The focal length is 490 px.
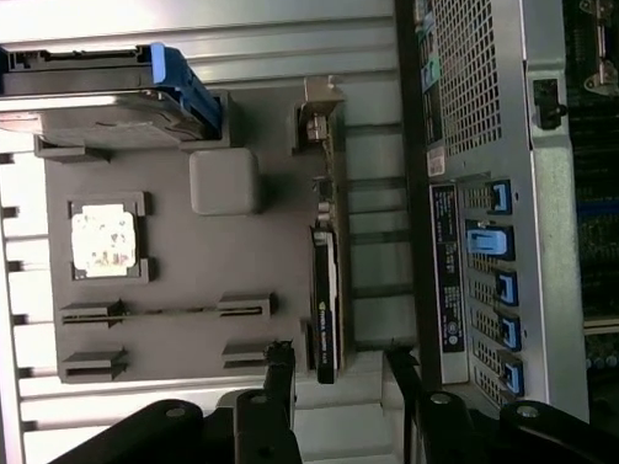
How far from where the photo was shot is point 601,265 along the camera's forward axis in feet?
1.12

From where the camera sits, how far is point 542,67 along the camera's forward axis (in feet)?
0.61

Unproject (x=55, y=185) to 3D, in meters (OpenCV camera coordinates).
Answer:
(-0.183, -0.034, 0.347)

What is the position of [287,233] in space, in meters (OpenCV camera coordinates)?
(-0.016, 0.001, 0.353)

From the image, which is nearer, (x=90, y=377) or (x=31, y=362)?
(x=90, y=377)

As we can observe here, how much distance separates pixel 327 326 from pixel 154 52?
17.2 centimetres

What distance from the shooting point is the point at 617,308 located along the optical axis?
0.34 meters

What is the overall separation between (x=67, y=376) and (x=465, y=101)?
1.018 ft

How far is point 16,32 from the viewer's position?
0.35m

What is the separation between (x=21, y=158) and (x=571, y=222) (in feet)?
1.18

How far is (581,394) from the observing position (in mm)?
192

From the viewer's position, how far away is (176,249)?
0.35m

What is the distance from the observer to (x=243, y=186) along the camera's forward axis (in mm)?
210

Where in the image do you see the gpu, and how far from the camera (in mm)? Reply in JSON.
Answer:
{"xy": [325, 300], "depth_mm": 279}

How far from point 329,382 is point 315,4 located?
0.26 m

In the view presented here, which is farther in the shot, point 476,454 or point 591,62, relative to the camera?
point 591,62

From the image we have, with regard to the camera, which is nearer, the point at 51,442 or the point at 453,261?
the point at 453,261

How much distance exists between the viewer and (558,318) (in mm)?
191
